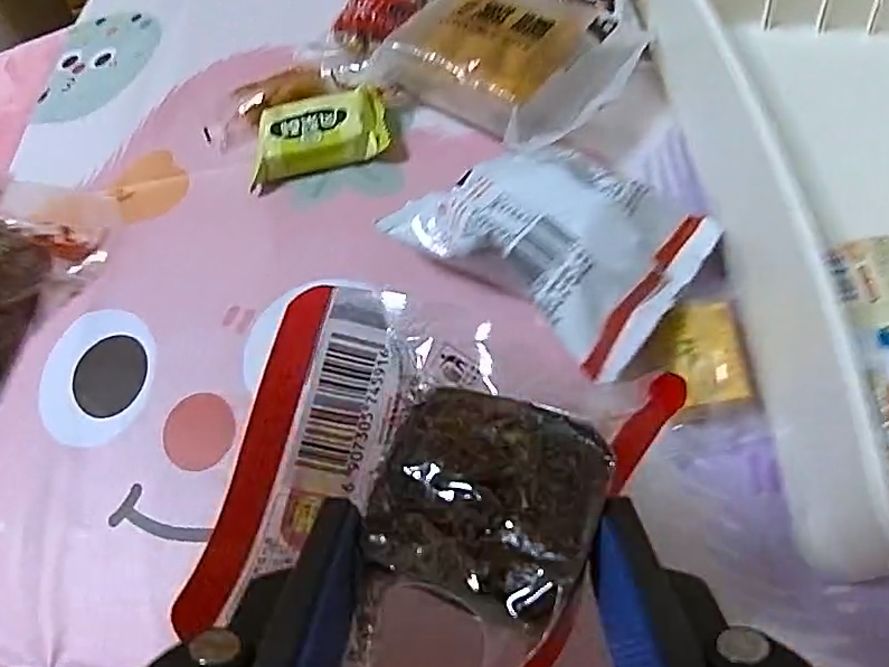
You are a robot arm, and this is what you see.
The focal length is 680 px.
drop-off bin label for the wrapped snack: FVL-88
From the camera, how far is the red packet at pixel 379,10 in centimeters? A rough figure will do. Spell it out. Thirty-four centimetres
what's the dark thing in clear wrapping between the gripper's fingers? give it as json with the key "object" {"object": "packet of dark brown food"}
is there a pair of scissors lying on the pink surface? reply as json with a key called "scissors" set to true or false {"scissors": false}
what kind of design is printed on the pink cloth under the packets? cartoon faces
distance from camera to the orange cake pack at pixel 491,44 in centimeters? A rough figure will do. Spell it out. Twenty-nine centimetres
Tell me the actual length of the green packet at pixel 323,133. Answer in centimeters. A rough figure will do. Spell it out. Seven centimetres
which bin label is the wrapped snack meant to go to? FVL-88
